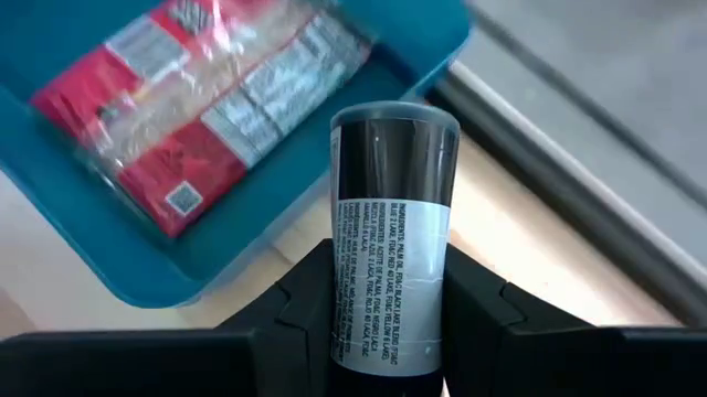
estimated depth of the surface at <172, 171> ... 17 cm
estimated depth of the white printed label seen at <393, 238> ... 8 cm
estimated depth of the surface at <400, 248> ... 8 cm
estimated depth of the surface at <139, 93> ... 17 cm
